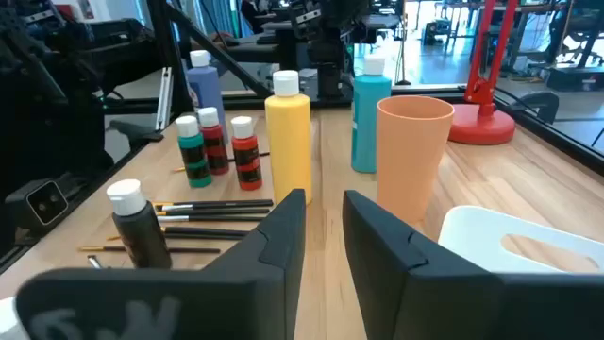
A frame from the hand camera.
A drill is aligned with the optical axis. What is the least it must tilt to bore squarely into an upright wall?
Around 30 deg.
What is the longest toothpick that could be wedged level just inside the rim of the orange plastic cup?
Around 70mm.
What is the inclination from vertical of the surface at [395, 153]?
Around 7 deg.
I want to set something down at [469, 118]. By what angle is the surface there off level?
Around 1 deg.
